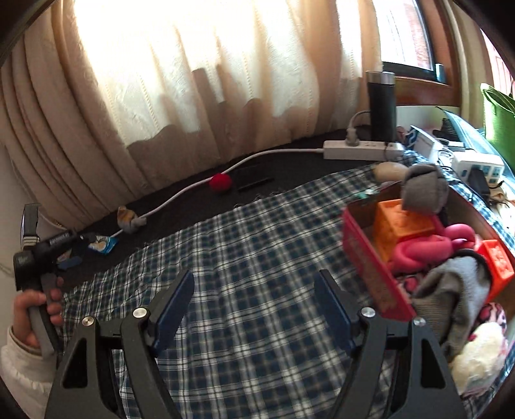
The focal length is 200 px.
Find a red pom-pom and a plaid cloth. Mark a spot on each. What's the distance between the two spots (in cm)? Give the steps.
Red pom-pom: pixel (220, 184), depth ≈ 38.7 cm
Plaid cloth: pixel (254, 349), depth ≈ 16.6 cm
Offset across the image ≈ 21.0 cm
Depth offset = 38.7 − 16.6 = 22.1 cm
Straight-line distance = √(offset across the image² + depth offset²) = √(21.0² + 22.1²) = 30.5 cm
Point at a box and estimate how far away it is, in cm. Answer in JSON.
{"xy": [360, 211], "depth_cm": 20.9}
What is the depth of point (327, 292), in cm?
8.9
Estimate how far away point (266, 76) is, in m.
0.35
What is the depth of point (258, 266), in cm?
24.2
